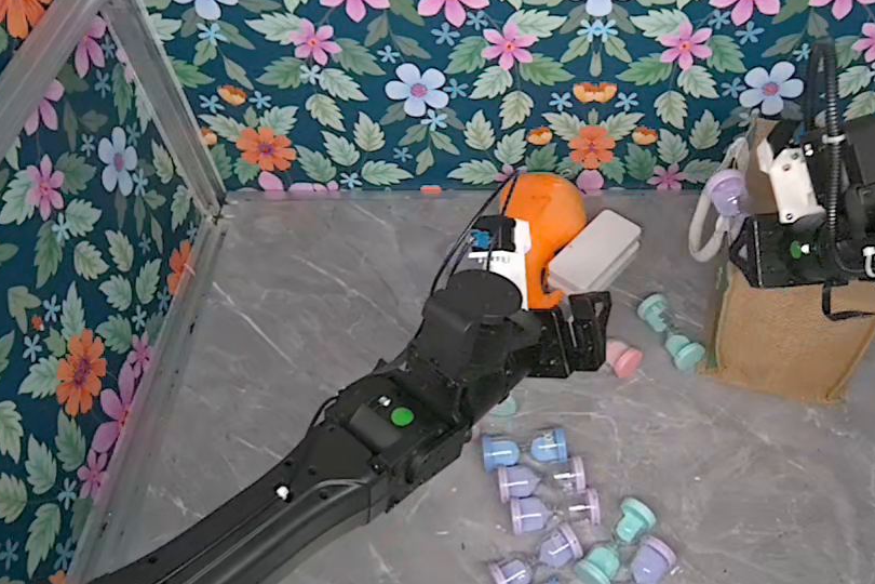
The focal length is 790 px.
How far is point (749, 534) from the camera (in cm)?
89.5
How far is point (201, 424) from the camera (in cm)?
99.3
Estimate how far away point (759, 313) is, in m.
0.90
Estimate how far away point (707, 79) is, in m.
1.10
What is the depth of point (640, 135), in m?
1.19
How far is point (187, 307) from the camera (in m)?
1.15
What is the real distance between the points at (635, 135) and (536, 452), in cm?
50.7
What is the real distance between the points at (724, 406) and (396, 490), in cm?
56.5
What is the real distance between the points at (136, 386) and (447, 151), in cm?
54.2
